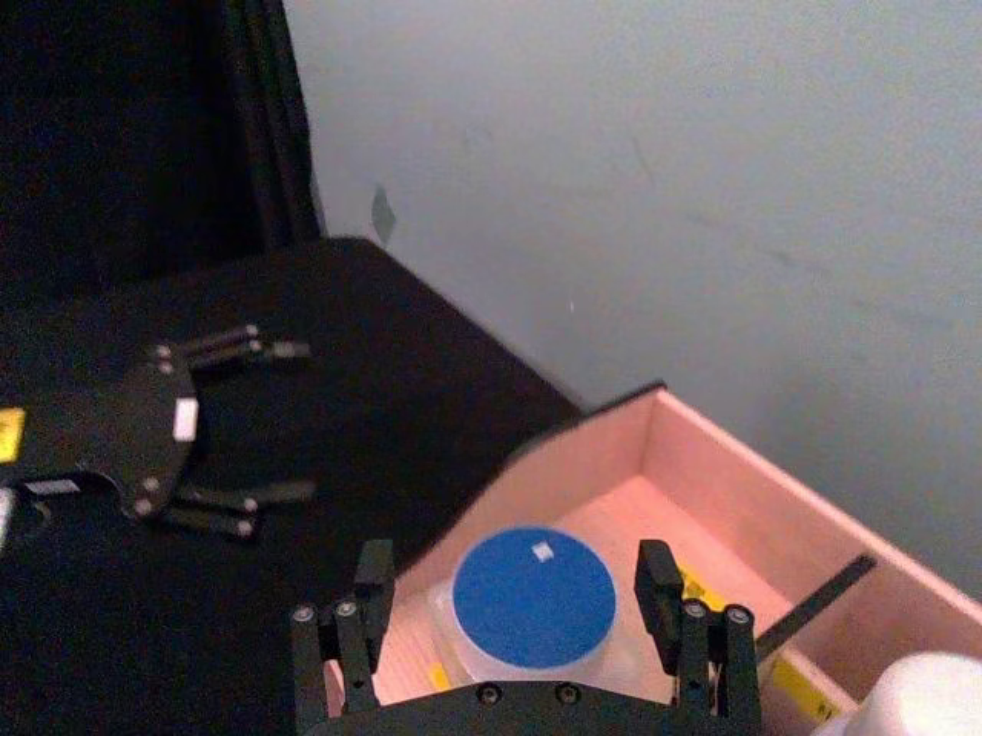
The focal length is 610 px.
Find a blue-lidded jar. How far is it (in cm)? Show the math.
Pixel: (536, 600)
Opposite edges: (453, 598), (616, 598)
Size in pixels = 616 - 453 = 163 px
Real size ≈ 5.2 cm
Distance = focal length × real size / size in pixels = 610 × 5.2 / 163 = 19.5 cm
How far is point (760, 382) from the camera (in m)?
0.342
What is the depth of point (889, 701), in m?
0.116
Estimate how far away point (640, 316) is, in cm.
40.7
